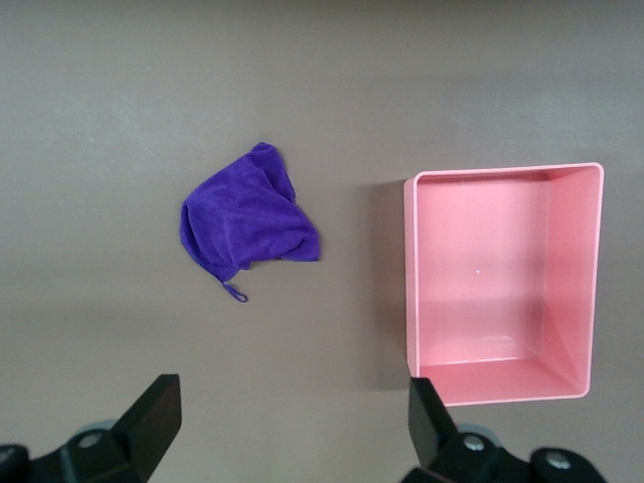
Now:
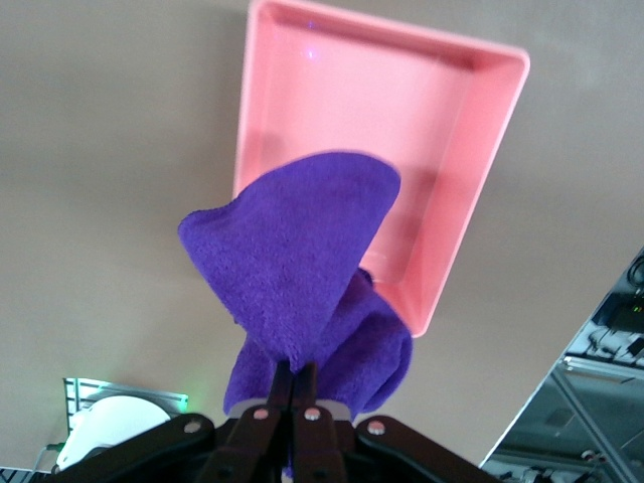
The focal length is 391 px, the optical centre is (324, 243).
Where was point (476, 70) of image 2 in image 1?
[553, 179]
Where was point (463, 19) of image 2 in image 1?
[532, 150]
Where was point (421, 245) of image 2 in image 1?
[551, 318]
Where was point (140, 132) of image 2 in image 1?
[317, 279]
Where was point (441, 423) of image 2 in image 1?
out of view
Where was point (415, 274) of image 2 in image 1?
[554, 344]
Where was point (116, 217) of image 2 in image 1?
[301, 351]
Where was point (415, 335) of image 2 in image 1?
[577, 395]
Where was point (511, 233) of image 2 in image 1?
[623, 292]
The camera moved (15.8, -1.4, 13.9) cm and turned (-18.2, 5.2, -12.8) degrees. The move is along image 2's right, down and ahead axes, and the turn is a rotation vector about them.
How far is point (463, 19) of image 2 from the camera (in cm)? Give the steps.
Same point in image 1: (532, 150)
Lens distortion: small
With the camera's turn undone = (532, 150) rotated by (18.2, -5.2, 12.8) degrees = (540, 64)
Parallax in x = 540 − 463 = 77 px
Pixels from centre = 540 − 324 = 216 px
Depth = (focal length × move right − pixels from centre × move ahead) ÷ parallax = (391 × 15.8 − 216 × 13.9) ÷ 77 = (6177.8 − 3002.4) ÷ 77 = 3175.4 ÷ 77 = 41.2 cm
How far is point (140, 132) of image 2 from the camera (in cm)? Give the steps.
Same point in image 1: (317, 279)
Lens distortion: small
With the camera's turn undone = (317, 279) rotated by (18.2, -5.2, 12.8) degrees = (287, 147)
Parallax in x = 287 − 140 = 147 px
Pixels from centre = 287 − 324 = -37 px
Depth = (focal length × move right − pixels from centre × move ahead) ÷ parallax = (391 × 15.8 − (-37) × 13.9) ÷ 147 = (6177.8 − (-514.3)) ÷ 147 = 6692.1 ÷ 147 = 45.5 cm
